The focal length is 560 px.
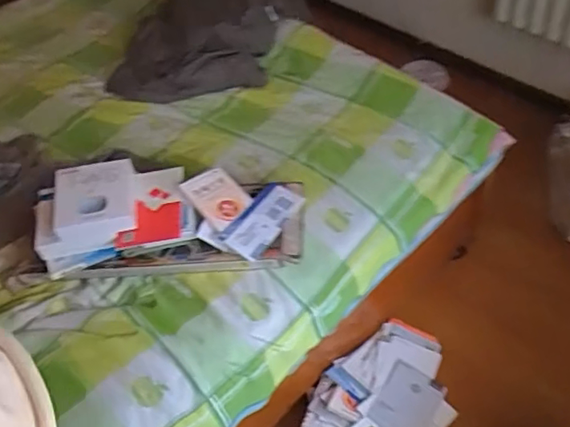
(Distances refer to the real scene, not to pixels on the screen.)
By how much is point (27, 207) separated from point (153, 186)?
1.179ft

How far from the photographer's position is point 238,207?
1281 millimetres

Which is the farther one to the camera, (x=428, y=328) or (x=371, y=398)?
(x=428, y=328)

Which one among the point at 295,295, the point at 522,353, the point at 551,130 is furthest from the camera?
the point at 551,130

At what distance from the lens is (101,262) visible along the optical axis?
4.119 ft

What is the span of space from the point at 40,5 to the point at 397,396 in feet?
5.95

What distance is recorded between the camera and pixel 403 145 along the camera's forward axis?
4.816ft

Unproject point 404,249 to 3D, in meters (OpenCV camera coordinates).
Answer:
(0.294, 0.089, 1.344)

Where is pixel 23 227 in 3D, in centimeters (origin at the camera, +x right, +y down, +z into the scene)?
(-62.1, 3.5, 137.1)

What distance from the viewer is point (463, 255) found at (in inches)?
68.01

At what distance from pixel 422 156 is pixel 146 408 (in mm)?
894

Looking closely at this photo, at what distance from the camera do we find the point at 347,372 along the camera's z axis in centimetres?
146.2

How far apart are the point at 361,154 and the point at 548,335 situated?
2.528 feet

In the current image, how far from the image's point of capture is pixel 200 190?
1.27 meters

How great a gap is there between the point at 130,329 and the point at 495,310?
3.517 ft

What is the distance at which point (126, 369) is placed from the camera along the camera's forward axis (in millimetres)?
1118

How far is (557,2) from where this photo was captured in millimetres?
1821

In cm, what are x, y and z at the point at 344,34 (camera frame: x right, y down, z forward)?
(25.9, -76.8, 241.9)

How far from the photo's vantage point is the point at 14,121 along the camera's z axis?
5.462ft

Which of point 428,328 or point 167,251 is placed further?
point 428,328

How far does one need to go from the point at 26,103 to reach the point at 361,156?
0.98m

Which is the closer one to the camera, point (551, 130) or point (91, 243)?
point (91, 243)

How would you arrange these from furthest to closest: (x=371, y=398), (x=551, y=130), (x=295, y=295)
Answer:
(x=551, y=130) > (x=371, y=398) > (x=295, y=295)
